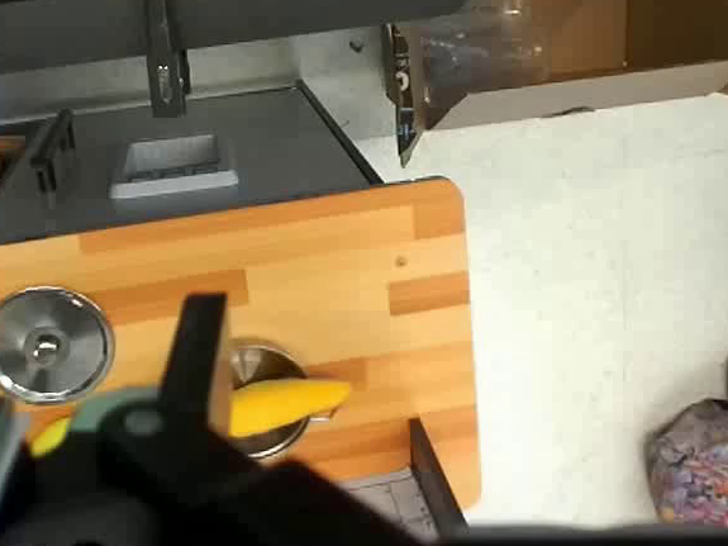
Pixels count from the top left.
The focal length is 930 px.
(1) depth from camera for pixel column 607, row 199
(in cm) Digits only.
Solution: 136
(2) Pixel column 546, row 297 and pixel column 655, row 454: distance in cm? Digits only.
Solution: 32
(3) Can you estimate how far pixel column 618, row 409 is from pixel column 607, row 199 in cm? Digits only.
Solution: 35
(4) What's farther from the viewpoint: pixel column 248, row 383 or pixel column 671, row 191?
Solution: pixel column 671, row 191
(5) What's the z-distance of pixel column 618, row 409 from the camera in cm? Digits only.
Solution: 150
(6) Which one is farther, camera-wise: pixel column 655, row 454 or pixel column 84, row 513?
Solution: pixel column 655, row 454
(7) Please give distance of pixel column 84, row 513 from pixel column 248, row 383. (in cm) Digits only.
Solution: 62
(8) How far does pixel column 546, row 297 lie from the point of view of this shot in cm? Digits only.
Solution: 140
